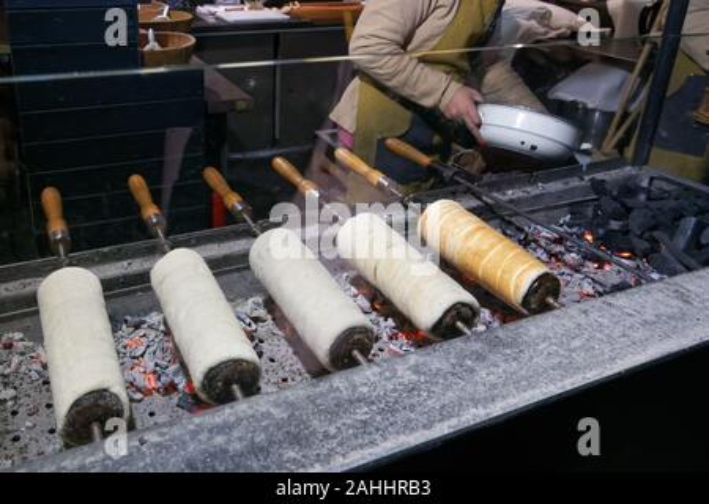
Q1. What does the raw dough roll at (81, 355) measure across? Give it in m.
A1. 0.10 m

Q2. How far does the camera sit from the raw dough roll at (81, 355)? Give it in m.
A2. 1.53 m

Q3. Let me check the distance from the raw dough roll at (81, 355) to the metal spit rod at (500, 202). Give it in m.
A3. 0.93 m

